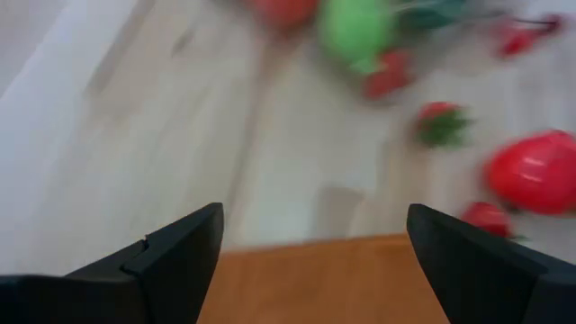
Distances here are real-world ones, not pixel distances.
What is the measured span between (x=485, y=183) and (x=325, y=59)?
0.165m

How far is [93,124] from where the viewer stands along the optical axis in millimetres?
195

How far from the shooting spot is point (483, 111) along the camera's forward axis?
258 millimetres

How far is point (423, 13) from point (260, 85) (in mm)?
167

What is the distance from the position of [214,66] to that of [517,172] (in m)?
0.235

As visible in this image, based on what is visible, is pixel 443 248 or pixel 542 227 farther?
pixel 542 227

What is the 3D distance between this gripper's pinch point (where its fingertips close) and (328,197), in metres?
0.099

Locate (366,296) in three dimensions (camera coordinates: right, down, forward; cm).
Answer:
(4.7, 8.1, 17.9)

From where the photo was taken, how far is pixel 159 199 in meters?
0.187

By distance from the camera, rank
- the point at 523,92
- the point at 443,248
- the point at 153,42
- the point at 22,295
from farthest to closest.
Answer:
the point at 523,92, the point at 153,42, the point at 443,248, the point at 22,295

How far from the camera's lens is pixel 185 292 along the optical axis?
76 mm

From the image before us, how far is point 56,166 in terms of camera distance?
0.182 meters

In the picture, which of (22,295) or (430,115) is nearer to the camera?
(22,295)

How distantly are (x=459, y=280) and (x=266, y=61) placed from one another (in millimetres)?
205

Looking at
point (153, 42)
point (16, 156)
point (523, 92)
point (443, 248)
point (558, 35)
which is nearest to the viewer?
point (443, 248)

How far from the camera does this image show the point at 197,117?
0.210 metres

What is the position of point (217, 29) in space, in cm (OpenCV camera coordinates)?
(-6.0, -11.1, 23.8)

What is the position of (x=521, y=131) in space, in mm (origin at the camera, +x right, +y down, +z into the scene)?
(206, -29, 257)

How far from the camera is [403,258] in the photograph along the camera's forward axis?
0.181 m

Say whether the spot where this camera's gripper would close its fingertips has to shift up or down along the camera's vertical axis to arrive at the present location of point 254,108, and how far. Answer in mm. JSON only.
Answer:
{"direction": "up", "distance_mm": 61}

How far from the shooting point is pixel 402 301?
0.582 feet

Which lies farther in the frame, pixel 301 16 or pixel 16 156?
pixel 301 16

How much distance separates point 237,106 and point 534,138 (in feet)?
0.706

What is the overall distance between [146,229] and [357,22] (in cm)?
20.1

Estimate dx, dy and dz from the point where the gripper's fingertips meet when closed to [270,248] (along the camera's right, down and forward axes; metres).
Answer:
(-0.023, 0.033, 0.072)

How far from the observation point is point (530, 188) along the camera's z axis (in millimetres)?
199

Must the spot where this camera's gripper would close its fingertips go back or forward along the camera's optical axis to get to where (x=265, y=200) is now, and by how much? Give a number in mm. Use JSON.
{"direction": "forward", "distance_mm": 89}
